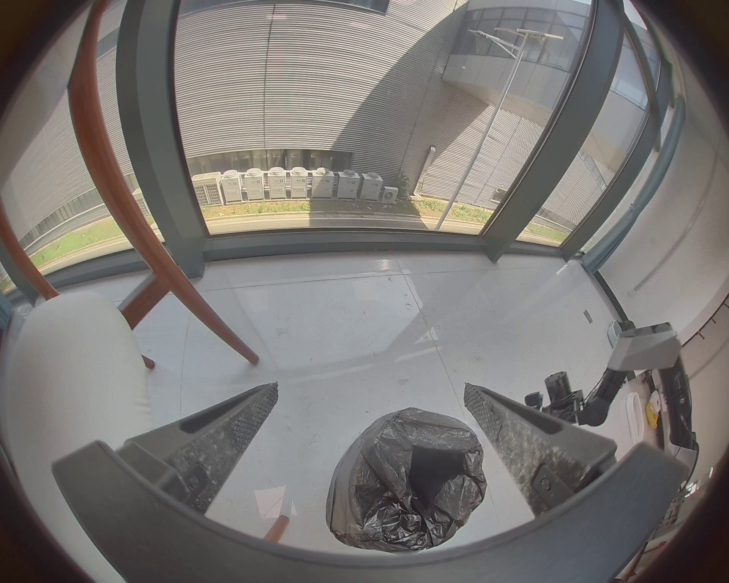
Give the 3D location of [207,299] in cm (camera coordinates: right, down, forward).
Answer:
(-52.9, 2.6, 55.7)

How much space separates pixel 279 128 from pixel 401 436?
791mm

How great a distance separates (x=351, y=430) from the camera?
0.445 m

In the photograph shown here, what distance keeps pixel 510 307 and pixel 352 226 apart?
2.846 ft

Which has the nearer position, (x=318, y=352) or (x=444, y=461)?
(x=444, y=461)

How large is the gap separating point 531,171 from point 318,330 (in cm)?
121.7

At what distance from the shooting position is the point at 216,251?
61.9 centimetres

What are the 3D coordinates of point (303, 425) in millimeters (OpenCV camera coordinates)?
(-154, 338, 427)

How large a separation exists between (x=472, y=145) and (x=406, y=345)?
818 millimetres

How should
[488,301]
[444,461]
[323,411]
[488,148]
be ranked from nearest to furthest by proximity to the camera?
1. [444,461]
2. [323,411]
3. [488,148]
4. [488,301]

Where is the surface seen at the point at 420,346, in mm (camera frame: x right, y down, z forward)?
(187, 184, 633)

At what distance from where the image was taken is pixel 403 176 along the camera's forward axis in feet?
2.253

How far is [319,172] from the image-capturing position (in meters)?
0.601

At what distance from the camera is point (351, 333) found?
61.1cm

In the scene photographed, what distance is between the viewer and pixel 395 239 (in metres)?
0.860

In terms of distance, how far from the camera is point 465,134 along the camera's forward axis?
22.62 inches

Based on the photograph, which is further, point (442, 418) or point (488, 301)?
point (488, 301)

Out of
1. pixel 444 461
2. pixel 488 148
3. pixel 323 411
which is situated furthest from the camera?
pixel 488 148

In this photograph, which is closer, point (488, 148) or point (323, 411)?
point (323, 411)

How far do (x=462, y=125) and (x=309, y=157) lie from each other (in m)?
0.566

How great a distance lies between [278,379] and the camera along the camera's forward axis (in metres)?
0.481

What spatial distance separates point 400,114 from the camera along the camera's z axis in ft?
1.620

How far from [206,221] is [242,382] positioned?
586mm
